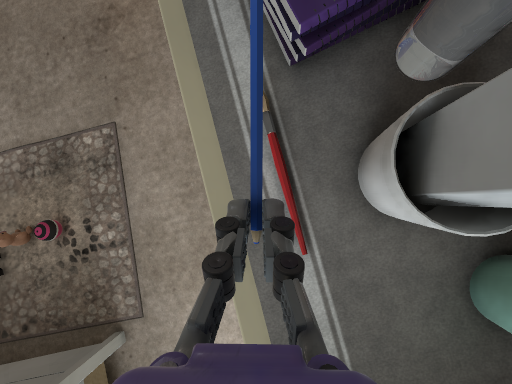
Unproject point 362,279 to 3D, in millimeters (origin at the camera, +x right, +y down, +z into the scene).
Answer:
(112, 92, 234)

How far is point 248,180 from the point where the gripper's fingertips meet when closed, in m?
0.128

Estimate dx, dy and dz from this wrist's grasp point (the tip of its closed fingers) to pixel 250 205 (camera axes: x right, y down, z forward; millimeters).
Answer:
(-3, -10, 12)

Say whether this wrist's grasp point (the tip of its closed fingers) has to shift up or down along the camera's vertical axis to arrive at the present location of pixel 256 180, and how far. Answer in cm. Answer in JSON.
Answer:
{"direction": "up", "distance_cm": 2.5}

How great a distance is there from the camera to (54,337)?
1.197m

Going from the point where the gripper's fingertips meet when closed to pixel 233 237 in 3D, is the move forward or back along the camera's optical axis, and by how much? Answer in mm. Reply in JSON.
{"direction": "back", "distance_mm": 24}

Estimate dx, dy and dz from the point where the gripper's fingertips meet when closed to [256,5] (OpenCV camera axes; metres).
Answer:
(0.000, -0.123, -0.004)

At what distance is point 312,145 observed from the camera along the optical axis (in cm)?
24.6

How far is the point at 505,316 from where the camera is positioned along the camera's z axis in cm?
18.5

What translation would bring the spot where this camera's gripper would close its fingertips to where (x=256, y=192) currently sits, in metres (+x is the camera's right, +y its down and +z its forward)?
(0.000, -0.018, 0.006)

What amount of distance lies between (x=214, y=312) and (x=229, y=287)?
0.052 feet

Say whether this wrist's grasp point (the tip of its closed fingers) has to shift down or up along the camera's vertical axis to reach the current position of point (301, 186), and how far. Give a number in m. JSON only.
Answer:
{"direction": "up", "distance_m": 0.024}

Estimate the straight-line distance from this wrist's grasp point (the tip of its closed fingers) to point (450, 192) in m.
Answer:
0.115

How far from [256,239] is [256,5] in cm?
13.5

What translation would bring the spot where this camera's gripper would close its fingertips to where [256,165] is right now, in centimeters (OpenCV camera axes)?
(0.0, -3.4, 0.4)

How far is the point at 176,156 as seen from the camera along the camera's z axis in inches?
45.45

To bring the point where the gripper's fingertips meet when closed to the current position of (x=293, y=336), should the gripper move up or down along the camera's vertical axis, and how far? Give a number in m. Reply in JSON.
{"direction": "down", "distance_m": 0.030}

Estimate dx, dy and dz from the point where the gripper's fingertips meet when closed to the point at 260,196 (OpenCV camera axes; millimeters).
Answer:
(3, -15, 7)

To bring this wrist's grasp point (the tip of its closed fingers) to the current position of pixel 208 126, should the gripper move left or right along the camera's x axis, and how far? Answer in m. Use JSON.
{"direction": "left", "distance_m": 0.056}
